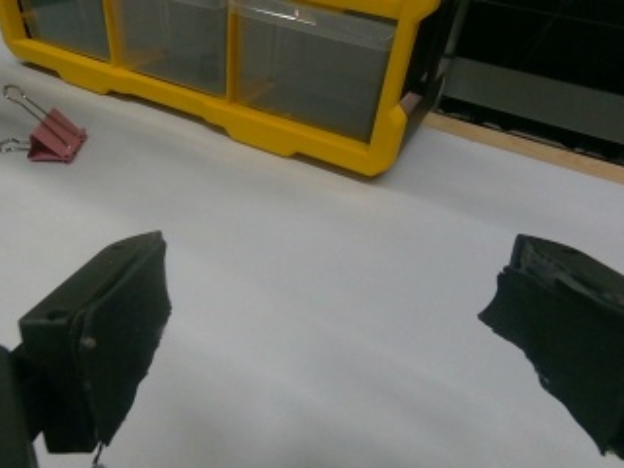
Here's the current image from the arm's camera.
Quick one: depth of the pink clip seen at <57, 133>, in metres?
0.282 m
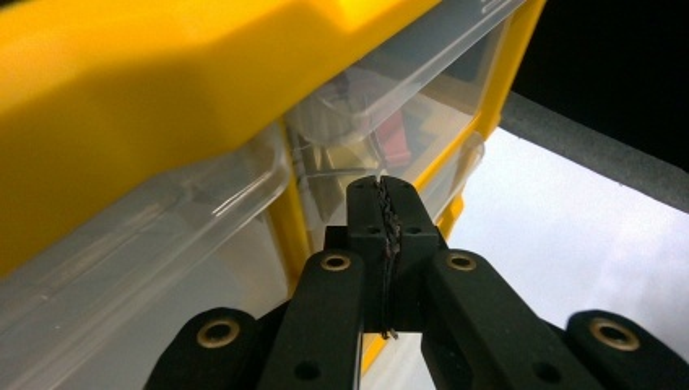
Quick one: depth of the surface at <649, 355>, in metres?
0.053 m
